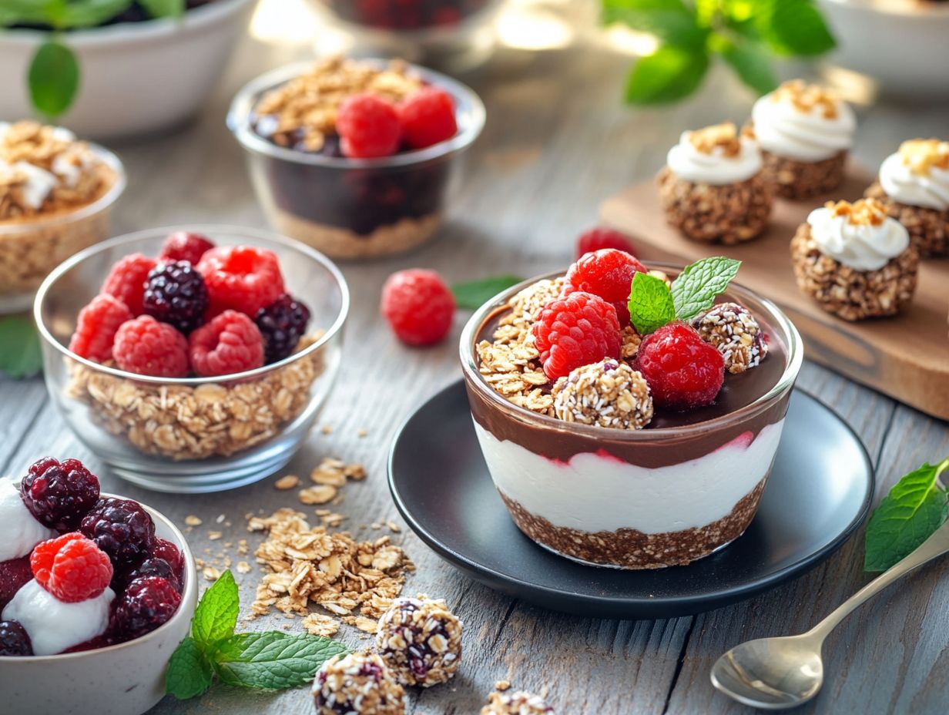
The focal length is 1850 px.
Of the glass dessert cup at <639, 466> and the energy ball with white frosting at <855, 260>, the one with the larger depth is the energy ball with white frosting.
The estimate for the length of the black ceramic plate is 15.3 centimetres.
The estimated width of the glass dessert cup at <639, 466> is 9.6 centimetres.
